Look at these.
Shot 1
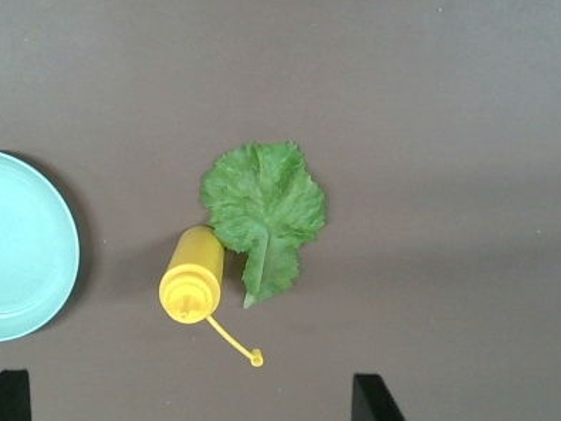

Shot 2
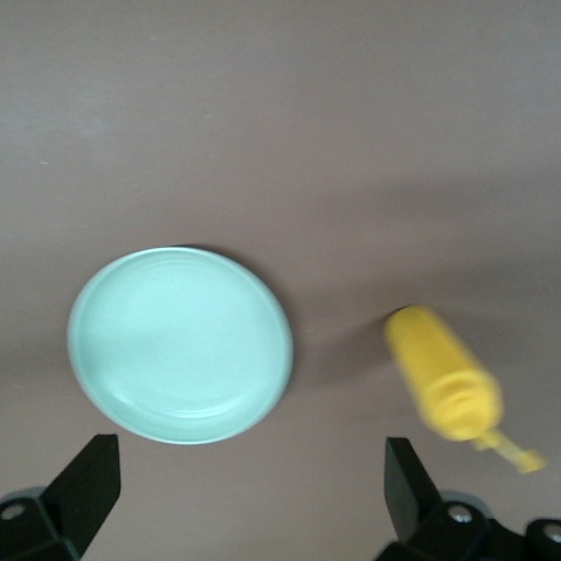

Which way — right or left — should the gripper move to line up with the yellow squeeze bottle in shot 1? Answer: left
